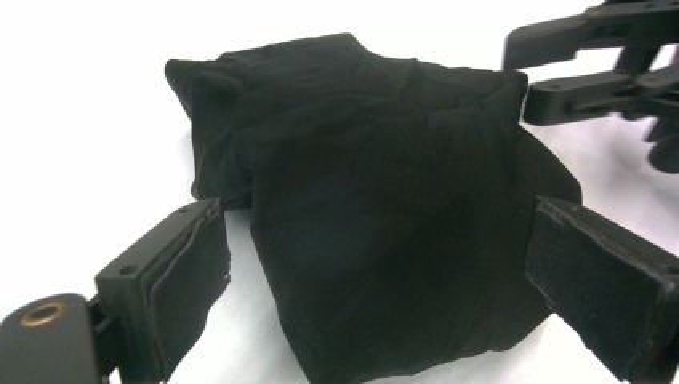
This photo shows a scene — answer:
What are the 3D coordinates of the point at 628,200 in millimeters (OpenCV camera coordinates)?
(202, 6, 241)

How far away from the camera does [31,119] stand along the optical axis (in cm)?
18.7

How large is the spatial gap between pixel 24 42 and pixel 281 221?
0.229 m

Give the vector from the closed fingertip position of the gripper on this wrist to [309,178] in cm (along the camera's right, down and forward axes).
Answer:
(-1.9, -1.2, -0.3)

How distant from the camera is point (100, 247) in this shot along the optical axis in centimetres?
15.9

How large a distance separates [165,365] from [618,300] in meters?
0.085

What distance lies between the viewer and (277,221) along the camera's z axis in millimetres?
111

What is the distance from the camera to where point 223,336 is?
14.9 centimetres

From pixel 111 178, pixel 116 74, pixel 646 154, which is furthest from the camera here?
pixel 646 154

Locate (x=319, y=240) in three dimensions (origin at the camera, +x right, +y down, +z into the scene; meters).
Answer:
(-0.006, 0.015, 0.106)

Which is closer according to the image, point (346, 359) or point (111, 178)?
point (346, 359)

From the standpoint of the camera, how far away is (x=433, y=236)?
0.358 feet

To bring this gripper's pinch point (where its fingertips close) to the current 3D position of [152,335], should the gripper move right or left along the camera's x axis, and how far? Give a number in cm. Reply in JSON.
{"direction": "left", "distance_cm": 4.2}

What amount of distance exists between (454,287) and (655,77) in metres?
0.148

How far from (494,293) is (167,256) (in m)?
0.102

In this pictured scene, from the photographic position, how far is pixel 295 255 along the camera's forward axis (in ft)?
0.347

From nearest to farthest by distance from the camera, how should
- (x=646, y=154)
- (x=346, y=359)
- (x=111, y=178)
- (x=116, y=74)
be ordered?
(x=346, y=359)
(x=111, y=178)
(x=116, y=74)
(x=646, y=154)

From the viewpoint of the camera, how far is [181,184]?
7.20 inches

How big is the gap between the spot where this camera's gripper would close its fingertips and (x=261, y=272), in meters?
0.077

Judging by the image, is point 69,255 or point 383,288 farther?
point 69,255

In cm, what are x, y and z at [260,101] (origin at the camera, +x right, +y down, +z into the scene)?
(-2.9, -3.3, 12.5)

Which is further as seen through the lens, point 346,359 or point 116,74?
point 116,74

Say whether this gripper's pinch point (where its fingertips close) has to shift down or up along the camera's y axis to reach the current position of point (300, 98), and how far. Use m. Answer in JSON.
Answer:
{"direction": "up", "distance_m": 0.040}

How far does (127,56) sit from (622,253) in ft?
0.878

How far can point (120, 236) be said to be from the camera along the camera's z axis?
16.3cm

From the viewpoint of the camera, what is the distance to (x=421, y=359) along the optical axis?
0.111 m

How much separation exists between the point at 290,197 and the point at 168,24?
212 millimetres
